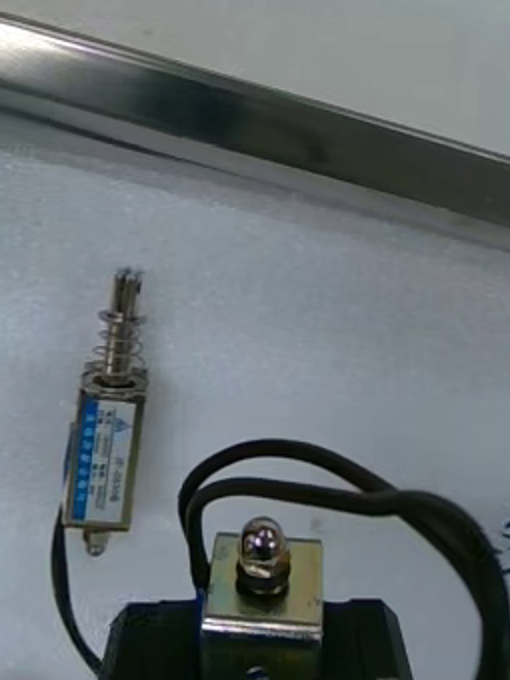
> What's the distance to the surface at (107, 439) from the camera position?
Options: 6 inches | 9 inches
6 inches
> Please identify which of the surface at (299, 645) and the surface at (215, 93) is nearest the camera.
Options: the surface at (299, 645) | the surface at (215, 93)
the surface at (299, 645)
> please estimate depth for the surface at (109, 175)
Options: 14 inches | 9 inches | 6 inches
6 inches
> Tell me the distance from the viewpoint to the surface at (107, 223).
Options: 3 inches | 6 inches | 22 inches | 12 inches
6 inches
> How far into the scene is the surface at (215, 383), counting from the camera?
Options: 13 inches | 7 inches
7 inches
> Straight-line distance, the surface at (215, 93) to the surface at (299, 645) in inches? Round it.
3 inches.
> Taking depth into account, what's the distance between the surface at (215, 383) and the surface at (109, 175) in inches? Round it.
2 inches.
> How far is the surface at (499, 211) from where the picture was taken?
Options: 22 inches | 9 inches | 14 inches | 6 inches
6 inches
